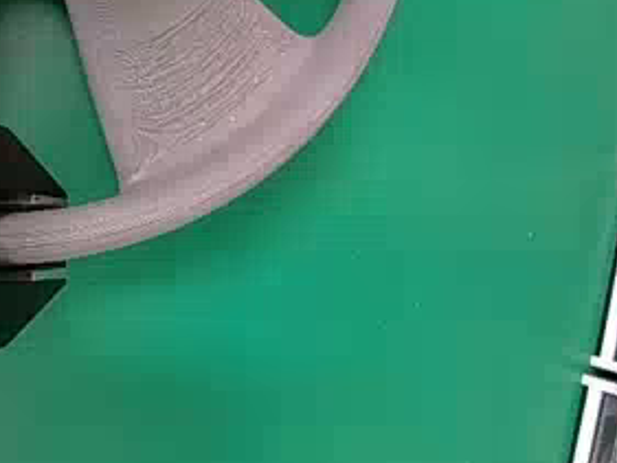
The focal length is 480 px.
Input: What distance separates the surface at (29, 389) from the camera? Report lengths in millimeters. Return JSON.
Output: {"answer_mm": 172}
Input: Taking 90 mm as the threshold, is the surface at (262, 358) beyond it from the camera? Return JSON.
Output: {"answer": true}
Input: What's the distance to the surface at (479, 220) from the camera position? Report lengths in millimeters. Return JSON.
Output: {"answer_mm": 308}
